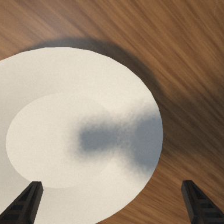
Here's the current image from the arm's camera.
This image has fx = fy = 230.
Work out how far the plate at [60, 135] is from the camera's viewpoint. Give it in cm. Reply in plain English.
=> Approximately 16.5cm.
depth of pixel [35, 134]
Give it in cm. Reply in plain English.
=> It's roughly 16.0cm from the lens.
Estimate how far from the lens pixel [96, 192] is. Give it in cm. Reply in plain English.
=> Maybe 18.6cm.
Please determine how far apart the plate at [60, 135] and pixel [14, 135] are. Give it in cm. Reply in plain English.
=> They're about 3.1cm apart.
